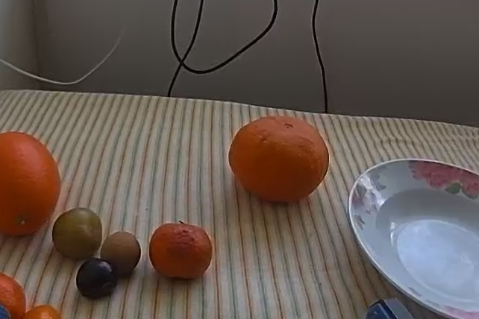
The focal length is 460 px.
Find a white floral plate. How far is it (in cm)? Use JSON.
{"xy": [464, 246], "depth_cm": 30.0}
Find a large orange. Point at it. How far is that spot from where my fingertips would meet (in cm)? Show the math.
Where the fingertips would meet: pixel (187, 292), depth ≈ 13.1 cm
Large orange: pixel (277, 155), depth ≈ 31.8 cm
Ahead = object depth − fingertip depth = 31.8 − 13.1 = 18.7 cm
Right of the fingertips ≈ 6.3 cm
Down from the fingertips ≈ -4.8 cm
Distance = √(ahead² + right² + down²) = √(18.7² + 6.3² + (-4.8)²) = 20.3 cm
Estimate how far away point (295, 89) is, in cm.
60.5
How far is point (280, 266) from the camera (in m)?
0.292
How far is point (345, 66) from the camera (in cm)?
58.3
